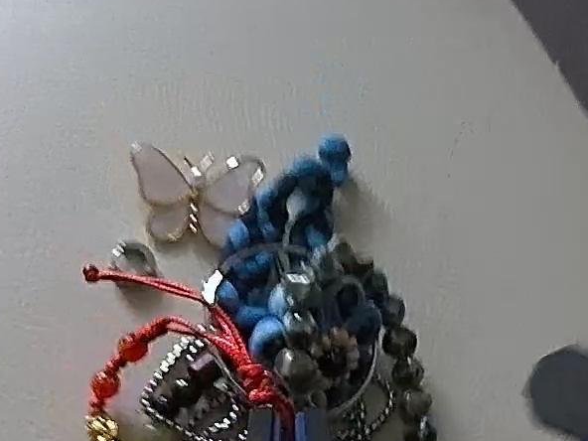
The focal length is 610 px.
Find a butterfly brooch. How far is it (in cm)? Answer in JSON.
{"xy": [204, 197], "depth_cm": 18.0}
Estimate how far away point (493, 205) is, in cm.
21.9
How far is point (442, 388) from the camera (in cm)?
17.9
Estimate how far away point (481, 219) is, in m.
0.21
